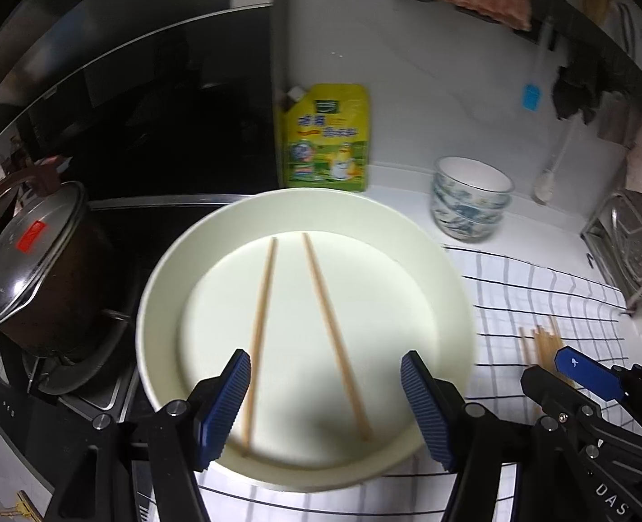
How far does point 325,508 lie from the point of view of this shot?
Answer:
6.4 inches
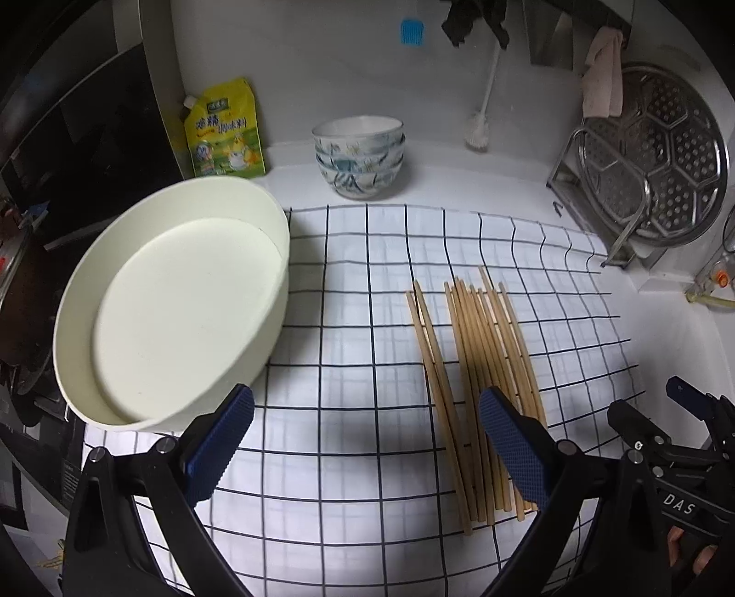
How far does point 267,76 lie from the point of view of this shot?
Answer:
11.5 inches
